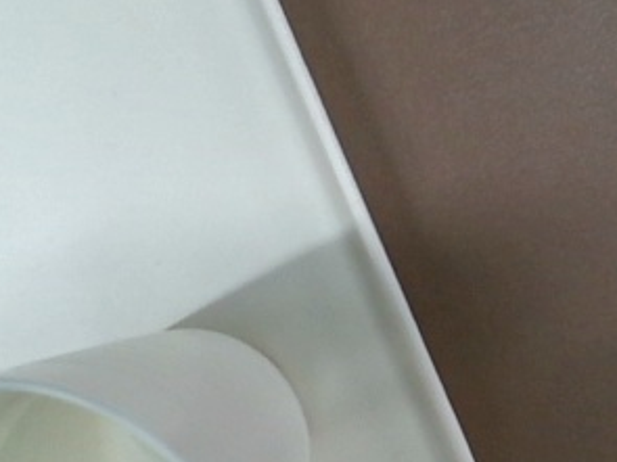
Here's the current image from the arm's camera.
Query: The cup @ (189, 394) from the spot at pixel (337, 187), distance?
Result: 65 mm
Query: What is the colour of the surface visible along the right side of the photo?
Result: The surface along the right side is brown.
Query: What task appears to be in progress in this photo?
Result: Possibly handling a cup
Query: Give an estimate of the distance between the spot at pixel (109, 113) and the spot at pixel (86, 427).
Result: 76 mm
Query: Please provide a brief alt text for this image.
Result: White cup near a raised white edge
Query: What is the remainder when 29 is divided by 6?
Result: The remainder is 5.
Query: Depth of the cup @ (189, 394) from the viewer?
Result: 144 mm
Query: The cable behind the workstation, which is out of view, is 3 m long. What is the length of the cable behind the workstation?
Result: The cable behind the workstation is 3 m long.
